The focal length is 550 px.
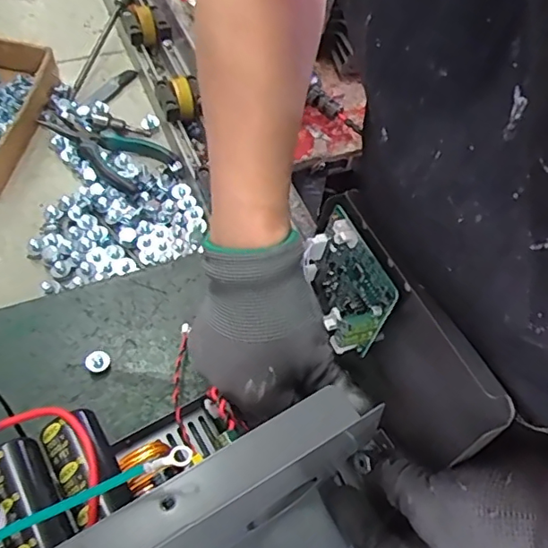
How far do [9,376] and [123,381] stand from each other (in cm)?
7.6

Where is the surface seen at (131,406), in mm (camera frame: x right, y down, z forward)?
(-99, 91, 377)

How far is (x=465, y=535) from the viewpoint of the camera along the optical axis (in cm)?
24.4

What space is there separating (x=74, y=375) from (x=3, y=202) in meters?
0.27

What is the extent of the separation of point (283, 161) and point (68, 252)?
30.5cm

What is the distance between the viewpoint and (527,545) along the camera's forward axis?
0.23 metres

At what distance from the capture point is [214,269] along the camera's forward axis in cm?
30.8

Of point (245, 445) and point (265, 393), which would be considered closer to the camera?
point (245, 445)

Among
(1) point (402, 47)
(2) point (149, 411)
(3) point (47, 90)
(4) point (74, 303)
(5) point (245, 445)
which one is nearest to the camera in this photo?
(1) point (402, 47)

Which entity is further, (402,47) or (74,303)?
(74,303)

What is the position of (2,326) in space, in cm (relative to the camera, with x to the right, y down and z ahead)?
(-19.8, 3.8, 39.8)

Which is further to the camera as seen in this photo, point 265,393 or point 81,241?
point 81,241

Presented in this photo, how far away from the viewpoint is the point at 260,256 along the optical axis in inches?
11.57

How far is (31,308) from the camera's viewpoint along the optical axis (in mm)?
410

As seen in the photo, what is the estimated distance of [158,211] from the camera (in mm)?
572

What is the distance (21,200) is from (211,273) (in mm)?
355

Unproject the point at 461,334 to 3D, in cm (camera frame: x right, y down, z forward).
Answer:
(8.8, 2.8, 25.5)

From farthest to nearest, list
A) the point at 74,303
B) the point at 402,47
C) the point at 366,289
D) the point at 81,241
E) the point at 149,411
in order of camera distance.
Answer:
the point at 81,241, the point at 74,303, the point at 149,411, the point at 366,289, the point at 402,47

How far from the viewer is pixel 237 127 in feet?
0.99

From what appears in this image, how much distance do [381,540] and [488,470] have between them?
0.09 metres

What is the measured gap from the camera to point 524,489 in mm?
238

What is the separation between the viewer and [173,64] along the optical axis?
67.9cm

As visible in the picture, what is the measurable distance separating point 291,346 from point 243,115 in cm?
13.1
